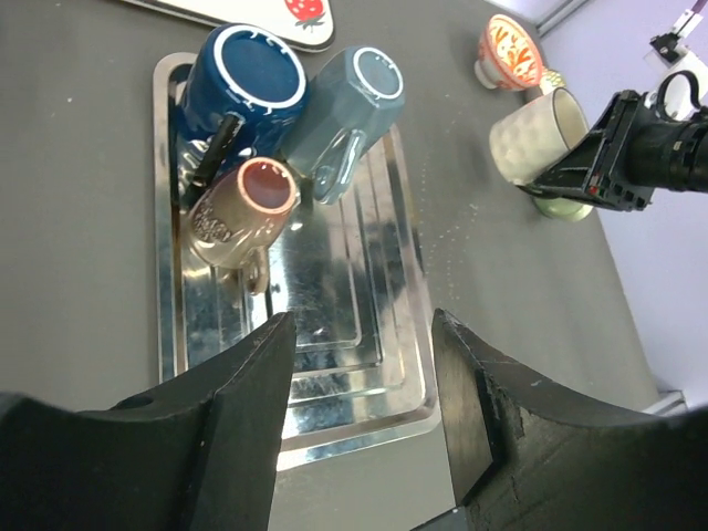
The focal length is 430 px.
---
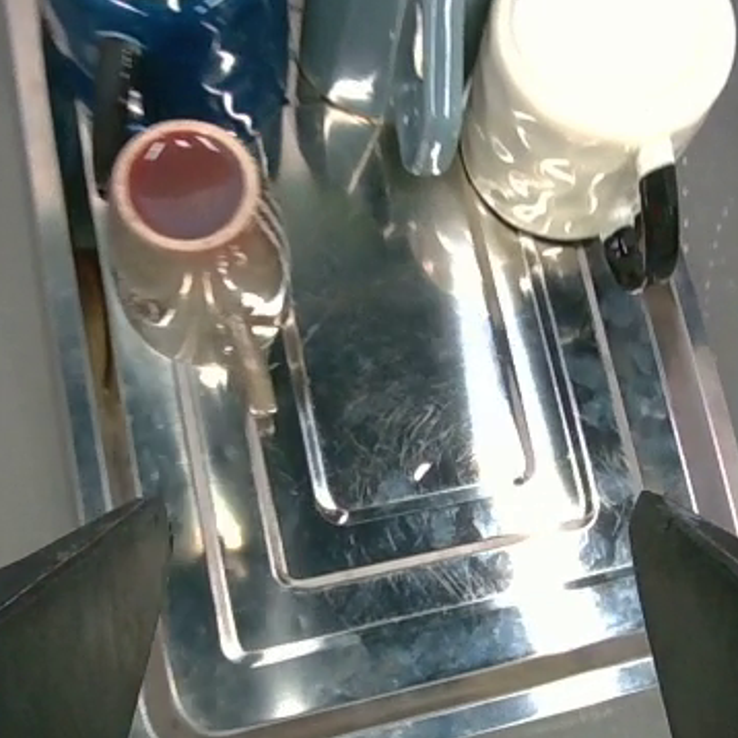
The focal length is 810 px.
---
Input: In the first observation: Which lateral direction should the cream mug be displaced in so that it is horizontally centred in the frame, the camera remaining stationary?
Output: right
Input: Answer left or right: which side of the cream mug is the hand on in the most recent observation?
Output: left
